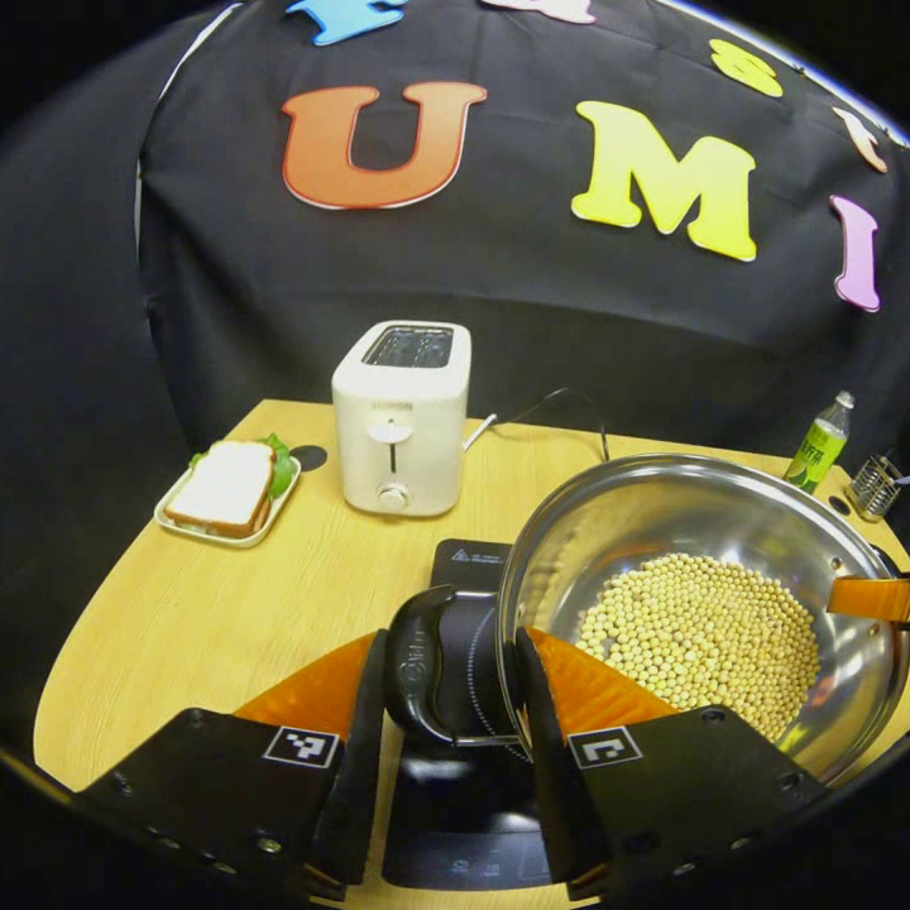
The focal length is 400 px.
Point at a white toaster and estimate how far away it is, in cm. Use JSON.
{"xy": [402, 416], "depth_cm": 30.3}
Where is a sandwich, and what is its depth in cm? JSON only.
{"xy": [226, 489], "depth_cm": 31.1}
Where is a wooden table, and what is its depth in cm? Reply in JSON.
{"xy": [190, 619], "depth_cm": 23.5}
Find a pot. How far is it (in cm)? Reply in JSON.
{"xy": [702, 606], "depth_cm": 20.0}
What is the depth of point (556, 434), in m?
0.557
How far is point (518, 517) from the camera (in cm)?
39.6
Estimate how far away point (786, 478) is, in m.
0.452
